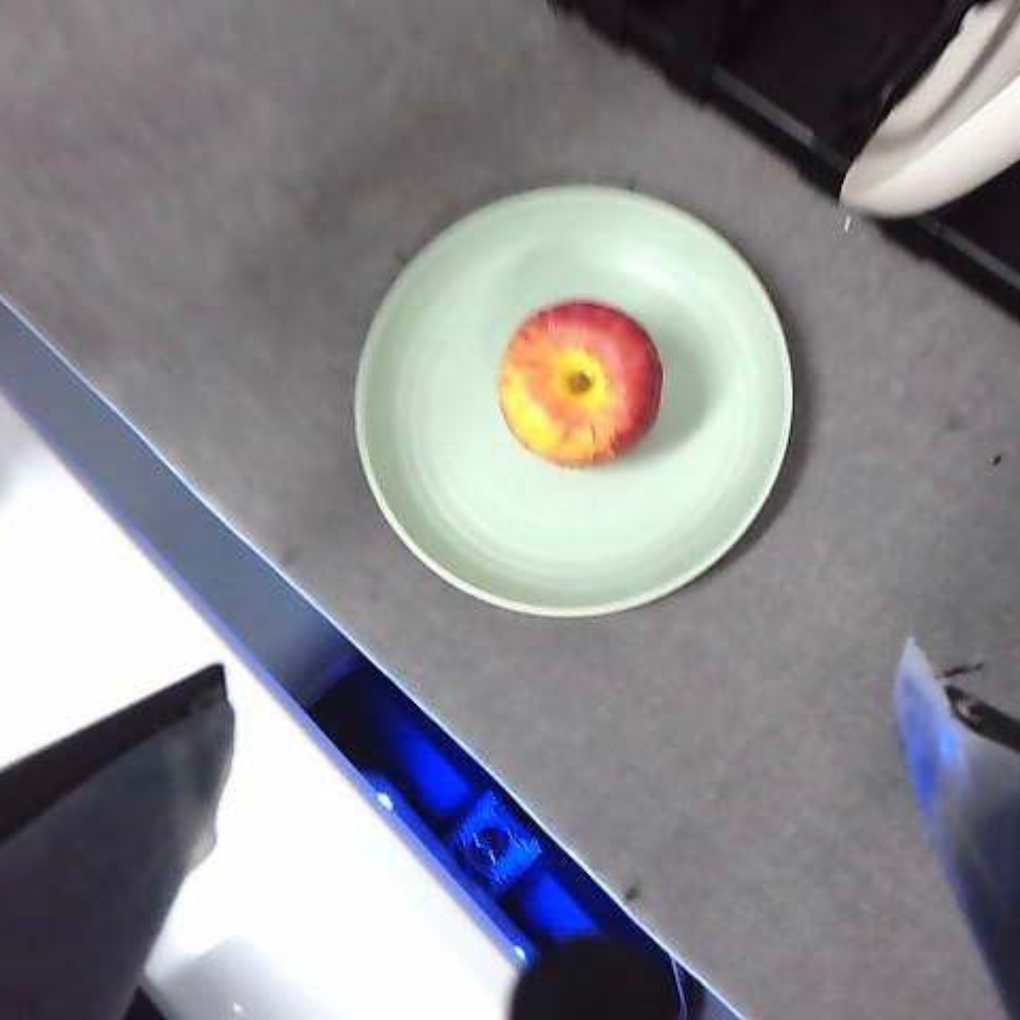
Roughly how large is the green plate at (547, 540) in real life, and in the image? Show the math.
Real span ~ 19.7 cm
Edge pixels: (355, 401), (791, 401)
Span in pixels = 791 - 355 = 436 px
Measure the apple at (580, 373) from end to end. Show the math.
Real span ~ 6.6 cm
Edge pixels: (580, 302), (580, 464)
Span in pixels = 464 - 302 = 162 px
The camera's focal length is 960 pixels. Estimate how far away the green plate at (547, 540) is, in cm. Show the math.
Depth = focal length * real span / span in pixels = 960 * 19.7 / 436 = 43.4 cm
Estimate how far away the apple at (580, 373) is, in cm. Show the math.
Depth = focal length * real span / span in pixels = 960 * 6.6 / 162 = 39.1 cm
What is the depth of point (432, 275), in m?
0.454
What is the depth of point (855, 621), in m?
0.423
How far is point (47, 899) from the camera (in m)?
0.088
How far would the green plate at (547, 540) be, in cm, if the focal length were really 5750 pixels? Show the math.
Depth = focal length * real span / span in pixels = 5750 * 19.7 / 436 = 259.8 cm
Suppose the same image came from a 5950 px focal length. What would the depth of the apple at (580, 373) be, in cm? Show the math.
Depth = focal length * real span / span in pixels = 5950 * 6.6 / 162 = 242.4 cm
